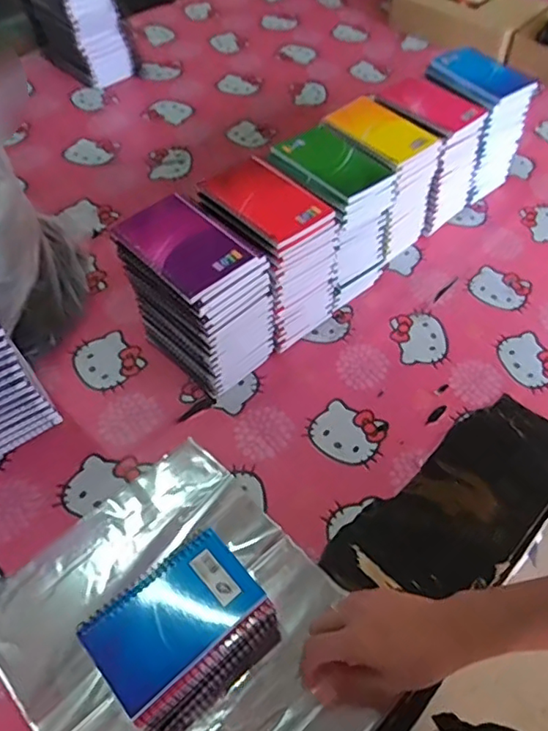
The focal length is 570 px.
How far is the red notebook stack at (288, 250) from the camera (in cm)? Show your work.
Opposite edges: (239, 163), (321, 324)
Real size: about 21.2 cm
Size in pixels = sqrt((321 - 239)^2 + (324 - 163)^2) = 181 px
Depth = focal length * real size / size in pixels = 570 * 21.2 / 181 = 66.8 cm
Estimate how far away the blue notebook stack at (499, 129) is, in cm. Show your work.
Opposite edges: (451, 50), (497, 188)
Real size: about 22.0 cm
Size in pixels = sqrt((497 - 451)^2 + (188 - 50)^2) = 145 px
Depth = focal length * real size / size in pixels = 570 * 22.0 / 145 = 86.5 cm
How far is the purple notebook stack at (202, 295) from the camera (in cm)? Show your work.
Opposite edges: (117, 225), (267, 360)
Real size: about 22.0 cm
Size in pixels = sqrt((267 - 117)^2 + (360 - 225)^2) = 202 px
Depth = focal length * real size / size in pixels = 570 * 22.0 / 202 = 62.1 cm
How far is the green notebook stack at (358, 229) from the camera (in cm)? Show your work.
Opposite edges: (302, 132), (372, 284)
Real size: about 21.2 cm
Size in pixels = sqrt((372 - 302)^2 + (284 - 132)^2) = 167 px
Depth = focal length * real size / size in pixels = 570 * 21.2 / 167 = 72.4 cm
